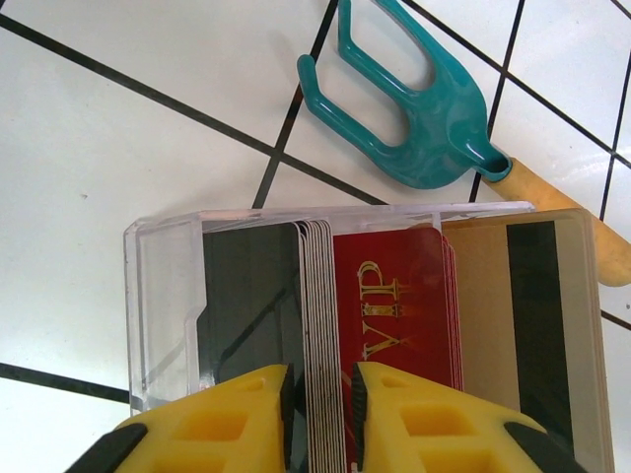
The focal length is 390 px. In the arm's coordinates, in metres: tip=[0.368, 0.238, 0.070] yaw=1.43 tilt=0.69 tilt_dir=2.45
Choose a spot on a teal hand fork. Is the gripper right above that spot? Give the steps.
Teal hand fork: at (404, 89)
Going straight down, the gripper lands at: (323, 384)
Offset right in the image ≈ 0.063 m
Offset up in the image ≈ 0.109 m
Image right, in the arm's axes = (cos(yaw), sin(yaw)) = (cos(1.43), sin(1.43)) = (0.140, 0.990)
Image up, in the arm's axes = (-sin(yaw), cos(yaw)) = (-0.990, 0.140)
Move = offset right * image right + offset up * image up = 0.063 * (0.140, 0.990) + 0.109 * (-0.990, 0.140) = (-0.099, 0.078) m
New position = tip + move = (0.368, 0.238) + (-0.099, 0.078) = (0.269, 0.316) m
Length of the move = sqrt((-0.099)^2 + 0.078^2) = 0.126 m
Lined up (within 0.02 m)? 0.126 >= 0.02, so no
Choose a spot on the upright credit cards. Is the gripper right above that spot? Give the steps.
Upright credit cards: at (394, 315)
Going straight down, the gripper lands at: (323, 384)
Offset right in the image ≈ 0.018 m
Offset up in the image ≈ 0.016 m
Image right, in the arm's axes = (cos(yaw), sin(yaw)) = (cos(1.43), sin(1.43)) = (0.140, 0.990)
Image up, in the arm's axes = (-sin(yaw), cos(yaw)) = (-0.990, 0.140)
Move = offset right * image right + offset up * image up = 0.018 * (0.140, 0.990) + 0.016 * (-0.990, 0.140) = (-0.013, 0.020) m
New position = tip + move = (0.368, 0.238) + (-0.013, 0.020) = (0.355, 0.258) m
Length of the move = sqrt((-0.013)^2 + 0.020^2) = 0.024 m
Lined up (within 0.02 m)? 0.024 >= 0.02, so no
